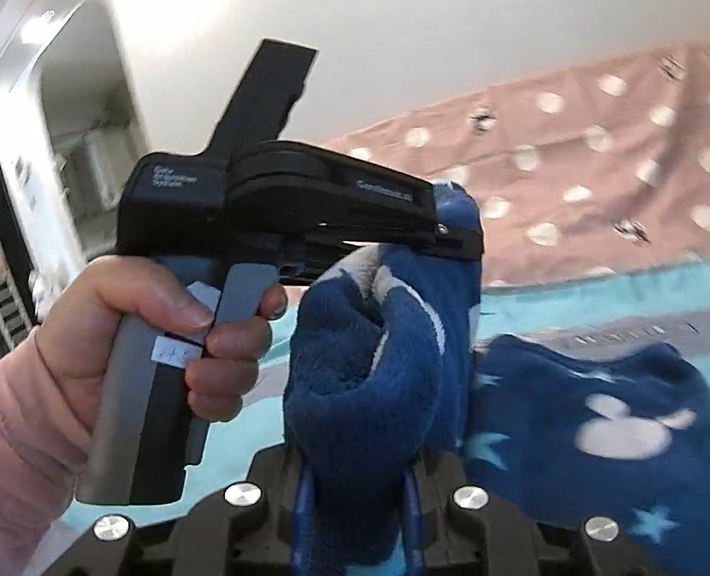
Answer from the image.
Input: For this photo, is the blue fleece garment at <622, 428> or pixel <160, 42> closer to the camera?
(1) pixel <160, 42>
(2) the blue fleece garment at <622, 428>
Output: (2) the blue fleece garment at <622, 428>
